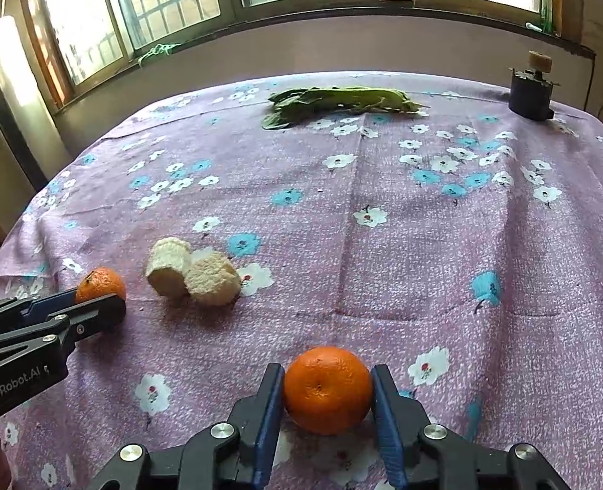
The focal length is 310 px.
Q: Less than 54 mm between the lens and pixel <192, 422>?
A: No
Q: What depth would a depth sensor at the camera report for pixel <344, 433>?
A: 106 mm
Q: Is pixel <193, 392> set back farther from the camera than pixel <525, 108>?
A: No
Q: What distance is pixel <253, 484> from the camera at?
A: 56 mm
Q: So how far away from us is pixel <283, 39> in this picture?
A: 974 mm
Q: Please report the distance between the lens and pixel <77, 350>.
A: 161 mm
